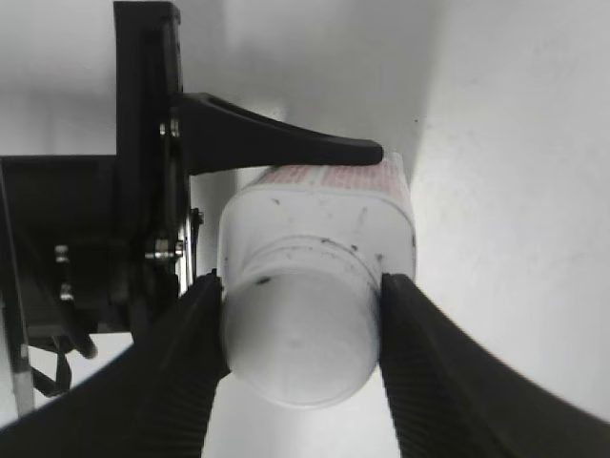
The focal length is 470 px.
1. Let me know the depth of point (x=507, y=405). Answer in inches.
I'd say 2.6 inches.
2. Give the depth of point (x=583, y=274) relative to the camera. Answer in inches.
Maybe 8.8 inches.
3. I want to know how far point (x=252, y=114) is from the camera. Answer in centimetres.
Looks like 15.8 centimetres.
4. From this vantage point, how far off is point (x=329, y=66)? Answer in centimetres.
Approximately 20.7 centimetres.
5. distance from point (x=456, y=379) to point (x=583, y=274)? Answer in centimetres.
My estimate is 18.4 centimetres.
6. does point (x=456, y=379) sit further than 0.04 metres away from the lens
yes
